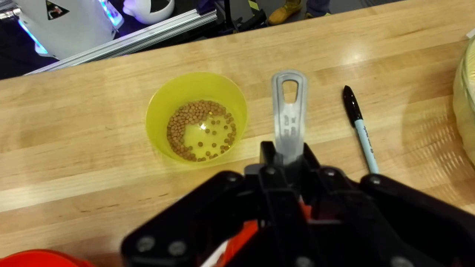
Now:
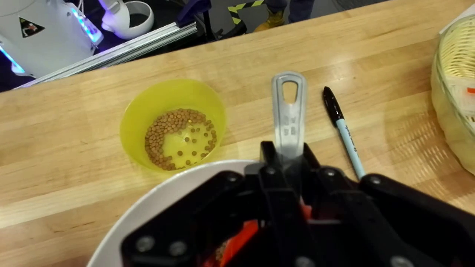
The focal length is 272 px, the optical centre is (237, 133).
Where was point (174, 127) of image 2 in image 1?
[196, 118]
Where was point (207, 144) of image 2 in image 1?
[227, 137]
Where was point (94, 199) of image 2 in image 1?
[118, 183]
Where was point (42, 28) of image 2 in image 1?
[67, 11]
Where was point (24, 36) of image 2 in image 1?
[49, 18]
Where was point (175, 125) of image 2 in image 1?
[196, 116]
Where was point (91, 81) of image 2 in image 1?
[115, 68]
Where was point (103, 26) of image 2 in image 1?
[124, 10]
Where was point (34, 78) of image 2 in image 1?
[57, 59]
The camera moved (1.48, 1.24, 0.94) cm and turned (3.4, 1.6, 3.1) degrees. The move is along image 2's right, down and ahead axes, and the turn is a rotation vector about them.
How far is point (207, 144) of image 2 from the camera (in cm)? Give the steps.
In image 1: (227, 137)
Lens distortion: small
Without the rotation = (227, 137) rotated by (-3.4, -1.6, -3.1) degrees = (220, 154)
Parallax in x = 220 − 207 = 13 px
Pixels from centre = 220 − 237 = -17 px
Depth = (focal length × move right − pixels from centre × move ahead) ÷ parallax = (272 × 1.48 − (-17) × 0.94) ÷ 13 = (402.56 − (-15.98)) ÷ 13 = 418.54 ÷ 13 = 32.2 cm
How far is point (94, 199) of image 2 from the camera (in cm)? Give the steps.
In image 1: (118, 183)
Lens distortion: small
Without the rotation = (118, 183) rotated by (-3.4, -1.6, -3.1) degrees = (111, 207)
Parallax in x = 111 − 94 = 17 px
Pixels from centre = 111 − 237 = -126 px
Depth = (focal length × move right − pixels from centre × move ahead) ÷ parallax = (272 × 1.48 − (-126) × 0.94) ÷ 17 = (402.56 − (-118.44)) ÷ 17 = 521 ÷ 17 = 30.6 cm
